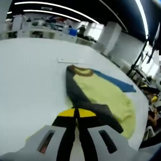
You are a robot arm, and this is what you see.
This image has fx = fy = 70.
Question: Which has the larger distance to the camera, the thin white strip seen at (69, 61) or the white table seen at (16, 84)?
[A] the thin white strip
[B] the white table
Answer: [A] the thin white strip

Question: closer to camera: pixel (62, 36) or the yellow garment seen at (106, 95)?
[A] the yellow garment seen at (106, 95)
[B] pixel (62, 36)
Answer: [A] the yellow garment seen at (106, 95)

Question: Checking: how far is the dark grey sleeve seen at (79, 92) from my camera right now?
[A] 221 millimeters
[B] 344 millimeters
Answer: [A] 221 millimeters

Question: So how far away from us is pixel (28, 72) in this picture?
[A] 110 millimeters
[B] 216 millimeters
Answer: [B] 216 millimeters

